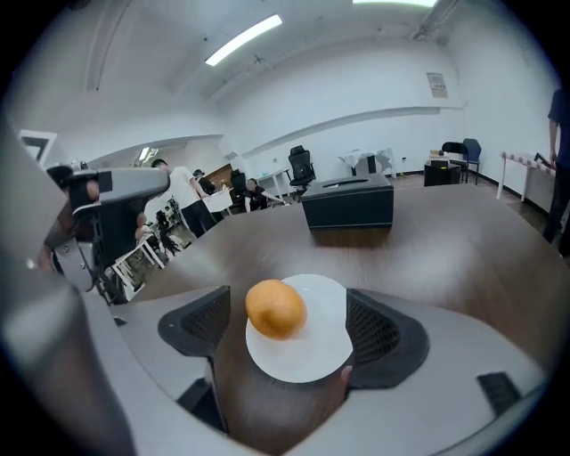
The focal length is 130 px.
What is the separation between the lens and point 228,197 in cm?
181.5

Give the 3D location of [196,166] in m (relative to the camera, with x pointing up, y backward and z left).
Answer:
(2.157, -4.325, 3.381)

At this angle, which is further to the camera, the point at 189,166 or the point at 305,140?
the point at 189,166

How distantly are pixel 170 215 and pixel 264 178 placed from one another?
21.623ft

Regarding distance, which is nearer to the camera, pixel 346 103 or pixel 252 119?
pixel 346 103

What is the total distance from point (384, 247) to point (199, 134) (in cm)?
385.6

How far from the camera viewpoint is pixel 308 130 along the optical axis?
2.811m

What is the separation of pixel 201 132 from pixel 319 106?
9.199 ft

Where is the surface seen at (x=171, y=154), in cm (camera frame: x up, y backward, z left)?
(297.7, -435.5, 489.5)

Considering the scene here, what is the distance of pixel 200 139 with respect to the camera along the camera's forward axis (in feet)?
9.144

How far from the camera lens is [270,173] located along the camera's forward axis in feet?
11.064

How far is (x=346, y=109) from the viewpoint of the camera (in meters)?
2.260

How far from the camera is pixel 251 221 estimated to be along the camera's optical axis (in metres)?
0.613

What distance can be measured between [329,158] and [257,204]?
6.673ft

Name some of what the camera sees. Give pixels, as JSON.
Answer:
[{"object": "food", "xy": [275, 308]}]

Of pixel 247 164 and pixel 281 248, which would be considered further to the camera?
pixel 247 164

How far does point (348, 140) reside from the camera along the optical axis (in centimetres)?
264.5

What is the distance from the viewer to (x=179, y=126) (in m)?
2.045
